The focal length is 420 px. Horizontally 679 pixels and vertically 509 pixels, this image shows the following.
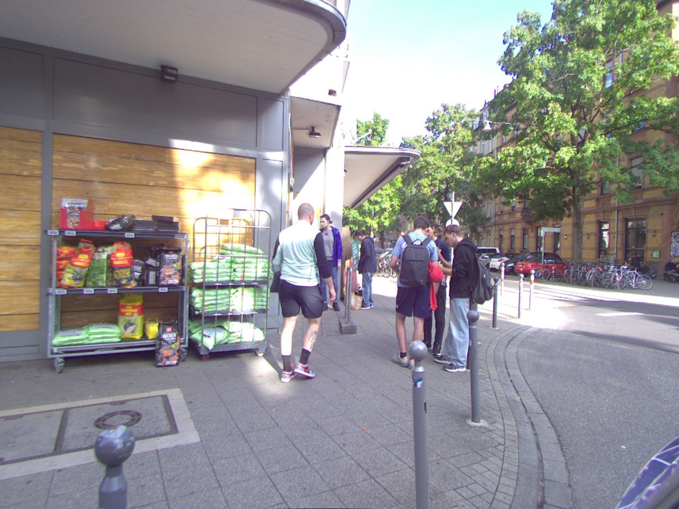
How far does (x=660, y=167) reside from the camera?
1956cm

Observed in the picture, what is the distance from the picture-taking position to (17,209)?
177 inches

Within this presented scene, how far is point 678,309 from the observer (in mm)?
11505

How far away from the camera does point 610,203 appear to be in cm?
2939

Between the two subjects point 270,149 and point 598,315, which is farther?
point 598,315

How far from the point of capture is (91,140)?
483 cm

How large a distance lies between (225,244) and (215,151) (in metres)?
1.36

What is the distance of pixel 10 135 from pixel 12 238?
108cm

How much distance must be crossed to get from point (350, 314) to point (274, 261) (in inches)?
150

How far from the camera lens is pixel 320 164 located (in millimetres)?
9582

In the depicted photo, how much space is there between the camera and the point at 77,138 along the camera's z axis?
4.76 m

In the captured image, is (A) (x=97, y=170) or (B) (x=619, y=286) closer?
(A) (x=97, y=170)

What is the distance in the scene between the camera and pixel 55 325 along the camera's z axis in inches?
180

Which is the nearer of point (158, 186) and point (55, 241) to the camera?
point (55, 241)

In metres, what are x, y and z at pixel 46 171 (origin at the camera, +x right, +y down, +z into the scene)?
(-3.28, -0.89, 4.61)

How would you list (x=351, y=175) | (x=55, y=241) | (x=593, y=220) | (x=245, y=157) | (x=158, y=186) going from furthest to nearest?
(x=593, y=220), (x=351, y=175), (x=245, y=157), (x=158, y=186), (x=55, y=241)

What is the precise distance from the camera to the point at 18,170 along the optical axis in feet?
14.7

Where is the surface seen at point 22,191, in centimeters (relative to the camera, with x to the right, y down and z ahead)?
(-348, -67, 451)

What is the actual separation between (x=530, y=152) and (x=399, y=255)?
2075 cm

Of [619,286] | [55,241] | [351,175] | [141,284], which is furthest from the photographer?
[619,286]

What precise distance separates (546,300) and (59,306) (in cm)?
1223

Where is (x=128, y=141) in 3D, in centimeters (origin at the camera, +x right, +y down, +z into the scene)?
(-255, -132, 501)

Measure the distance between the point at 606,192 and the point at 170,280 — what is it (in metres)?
32.3
